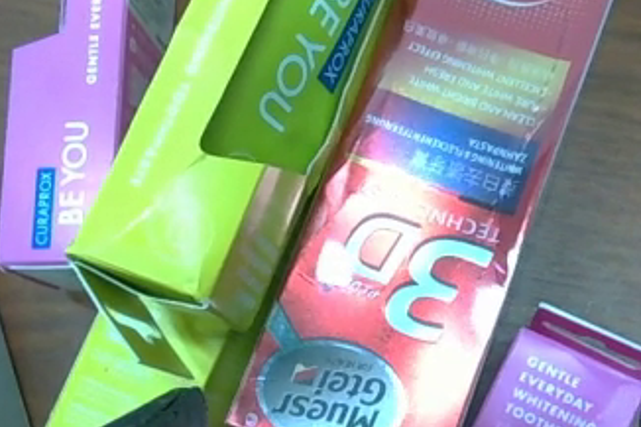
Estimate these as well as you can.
1. Which way along the left-right axis of the frame is the red carton at x=362, y=374 from the hand?
Left
2. Which horizontal direction in the frame leads the red carton at x=362, y=374 to the yellow-green carton at x=179, y=246?
Left
3. To get the red carton at x=362, y=374 onto the yellow-green carton at x=179, y=246, is the required image direction down or up?
Up
